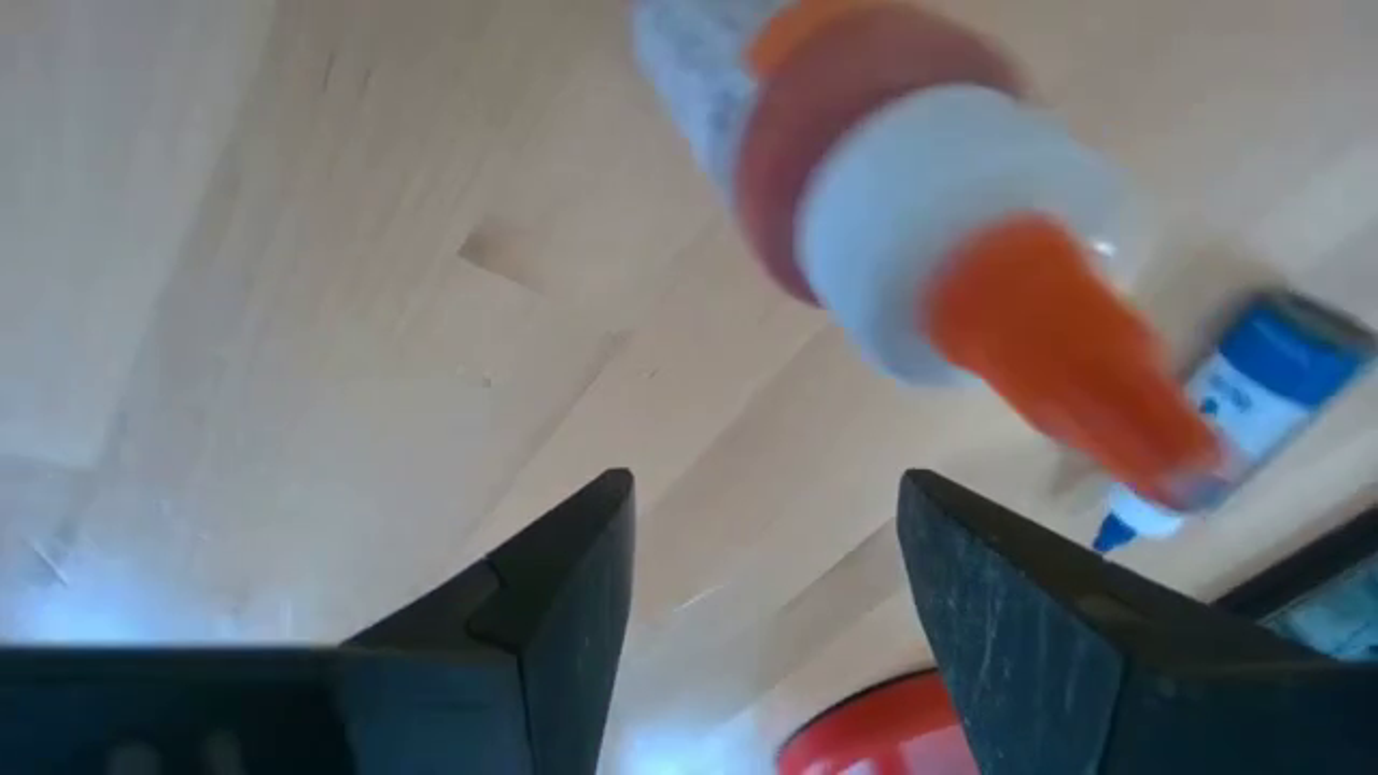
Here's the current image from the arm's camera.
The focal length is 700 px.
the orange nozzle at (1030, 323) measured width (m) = 0.012
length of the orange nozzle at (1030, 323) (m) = 0.026
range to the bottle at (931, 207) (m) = 0.064
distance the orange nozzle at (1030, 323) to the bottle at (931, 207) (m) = 0.014
